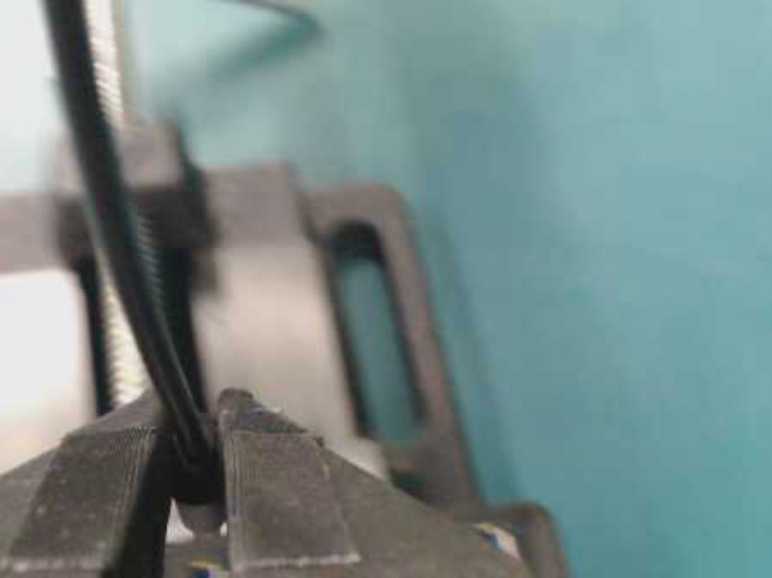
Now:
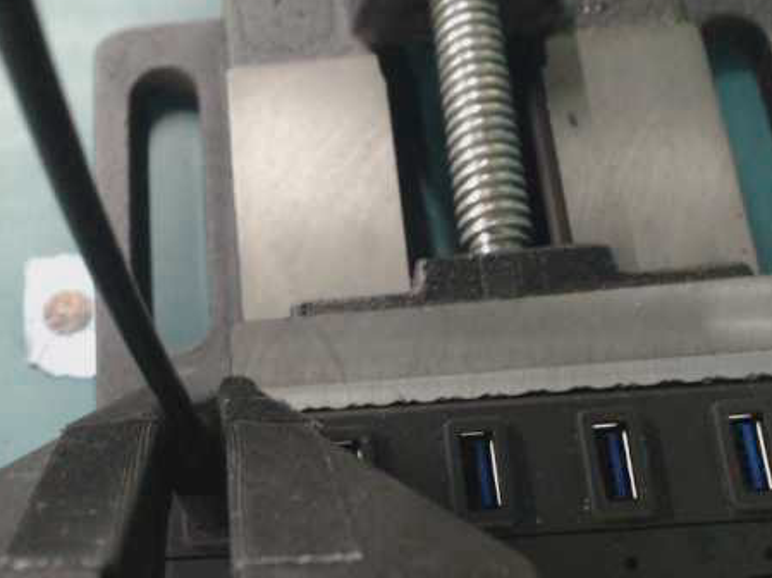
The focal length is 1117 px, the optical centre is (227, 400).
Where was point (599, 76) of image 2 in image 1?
[235, 278]
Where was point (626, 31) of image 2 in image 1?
[256, 243]
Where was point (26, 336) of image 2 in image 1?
out of view
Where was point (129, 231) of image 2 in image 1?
out of view
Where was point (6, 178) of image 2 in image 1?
out of view
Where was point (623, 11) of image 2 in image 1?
[256, 226]
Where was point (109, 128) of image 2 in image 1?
out of view
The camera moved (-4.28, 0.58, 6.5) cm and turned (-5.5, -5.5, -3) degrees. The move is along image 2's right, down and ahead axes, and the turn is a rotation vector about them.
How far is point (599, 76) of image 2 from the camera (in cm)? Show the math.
Same point in image 1: (235, 278)
Lens distortion: small
Corrected for the turn = (235, 278) rotated by (5.5, 5.5, 3) degrees = (353, 170)
Shift in x = 353 - 599 = -246 px
Pixels from centre = 353 - 227 = 126 px
Depth = (focal length * move right - pixels from centre * move ahead) / shift = (1117 * (-4.28) - 126 * 6.5) / (-246) = (-4780.76 - 819) / (-246) = -5599.76 / (-246) = 22.8 cm
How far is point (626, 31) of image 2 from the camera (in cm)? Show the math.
Same point in image 1: (256, 243)
Lens distortion: small
Corrected for the turn = (256, 243) rotated by (5.5, 5.5, 3) degrees = (377, 135)
Shift in x = 377 - 626 = -249 px
Pixels from centre = 377 - 227 = 150 px
Depth = (focal length * move right - pixels from centre * move ahead) / shift = (1117 * (-4.28) - 150 * 6.5) / (-249) = (-4780.76 - 975) / (-249) = -5755.76 / (-249) = 23.1 cm
